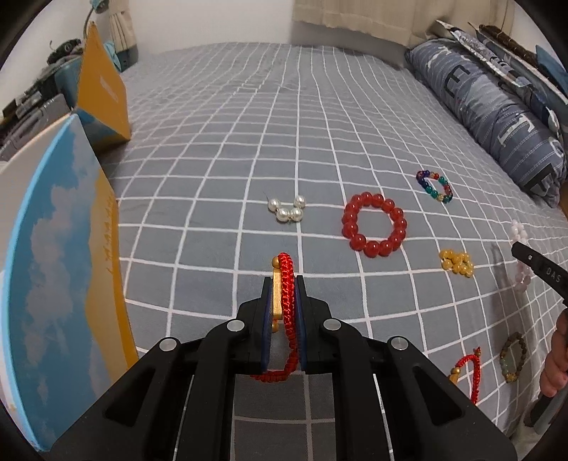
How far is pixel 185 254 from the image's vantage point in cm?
16.8

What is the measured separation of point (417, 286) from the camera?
162 mm

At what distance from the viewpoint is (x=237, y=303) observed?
0.489 ft

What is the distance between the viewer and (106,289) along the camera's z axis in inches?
4.62

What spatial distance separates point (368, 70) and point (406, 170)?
0.697 metres

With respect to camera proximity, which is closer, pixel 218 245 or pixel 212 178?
pixel 218 245

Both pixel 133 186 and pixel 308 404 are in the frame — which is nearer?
pixel 308 404

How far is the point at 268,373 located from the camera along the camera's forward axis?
0.097 m

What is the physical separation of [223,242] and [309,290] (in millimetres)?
80

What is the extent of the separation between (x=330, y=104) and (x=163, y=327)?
1.585ft

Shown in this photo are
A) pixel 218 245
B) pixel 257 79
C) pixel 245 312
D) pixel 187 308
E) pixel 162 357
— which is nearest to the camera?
pixel 162 357

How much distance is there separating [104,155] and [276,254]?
336 mm

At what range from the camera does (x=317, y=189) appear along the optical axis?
22.3 centimetres

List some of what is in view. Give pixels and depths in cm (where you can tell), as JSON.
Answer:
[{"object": "orange box", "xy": [103, 92]}, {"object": "brown bead bracelet", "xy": [513, 356]}, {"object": "grey checked bedspread", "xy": [213, 198], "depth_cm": 20.5}, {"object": "red bead bracelet", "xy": [373, 225]}, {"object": "multicoloured bead bracelet", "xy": [435, 186]}, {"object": "red braided cord bracelet", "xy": [286, 280]}]

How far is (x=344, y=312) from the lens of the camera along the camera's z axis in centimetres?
14.8

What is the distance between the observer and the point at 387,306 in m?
0.151

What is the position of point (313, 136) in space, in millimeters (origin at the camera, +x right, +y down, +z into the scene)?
(46, -144, 300)

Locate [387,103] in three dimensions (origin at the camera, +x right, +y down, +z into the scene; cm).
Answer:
(29.6, -36.8, 48.6)
